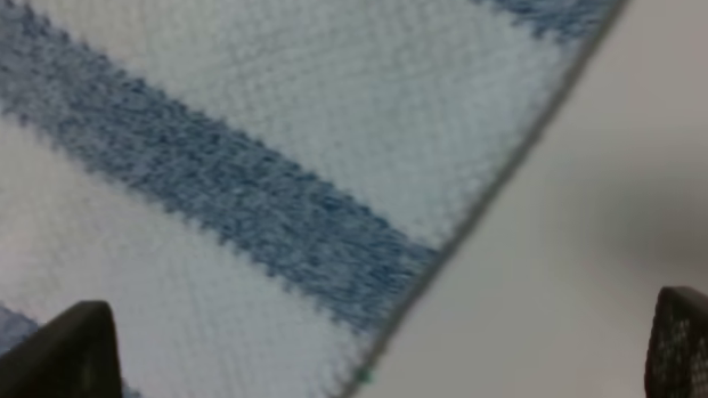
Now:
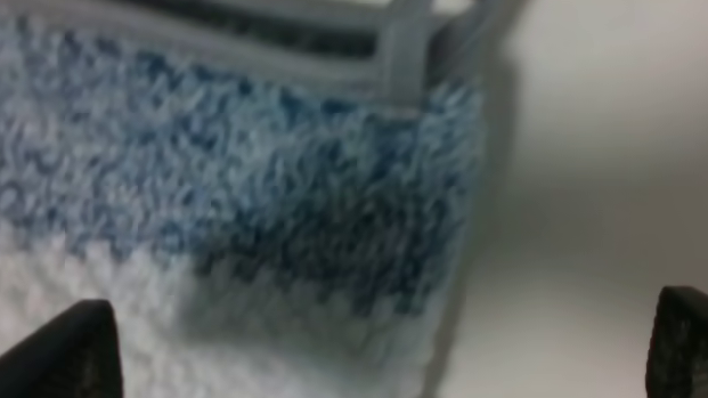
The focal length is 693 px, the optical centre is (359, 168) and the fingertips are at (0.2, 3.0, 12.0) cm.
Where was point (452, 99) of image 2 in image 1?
out of view
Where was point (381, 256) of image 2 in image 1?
[557, 6]
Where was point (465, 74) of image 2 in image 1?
out of view
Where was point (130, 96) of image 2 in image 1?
out of view
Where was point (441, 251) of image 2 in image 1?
[590, 14]
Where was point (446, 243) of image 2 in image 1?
[594, 11]
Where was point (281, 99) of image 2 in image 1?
out of view
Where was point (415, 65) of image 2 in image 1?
out of view
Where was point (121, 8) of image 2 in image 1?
out of view
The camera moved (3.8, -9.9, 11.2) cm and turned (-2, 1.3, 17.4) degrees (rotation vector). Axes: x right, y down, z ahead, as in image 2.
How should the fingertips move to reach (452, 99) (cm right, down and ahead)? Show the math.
Match in image 1: out of view, so can't triangulate
Depth by eye: about 11.9 cm
Right of the camera = (x - centre x) * depth / focal length = (452 - 359) * 11.9 / 693 = 1.6 cm
Down from the camera = (y - centre y) * depth / focal length = (99 - 168) * 11.9 / 693 = -1.2 cm
From the fingertips = (right, down, depth) - fingertips = (1.6, -1.2, 11.9) - (0.2, 3.0, 12.0) = (1.4, -4.2, -0.1) cm
Between the fingers? no
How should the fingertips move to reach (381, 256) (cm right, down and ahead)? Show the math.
Match in image 1: (557, 6)
Lens distortion: small
With the camera's turn undone = (557, 6) rotated by (2, -1.3, -17.4) degrees = (481, -68)
Shift in y = -68 - 256 = -324 px
Pixels from centre = -68 - 168 = -236 px
Depth = (focal length * move down - pixels from centre * move ahead) / shift = (693 * (-9.9) - (-236) * 11.2) / (-324) = (-6860.7 - (-2643.2)) / (-324) = -4217.5 / (-324) = 13.0 cm
Right of the camera = (x - centre x) * depth / focal length = (381 - 359) * 13.0 / 693 = 0.4 cm
Down from the camera = (y - centre y) * depth / focal length = (256 - 168) * 13.0 / 693 = 1.7 cm
From the fingertips = (right, down, depth) - fingertips = (0.4, 1.7, 13.0) - (0.2, 3.0, 12.0) = (0.2, -1.3, 1.0) cm
Between the fingers? maybe
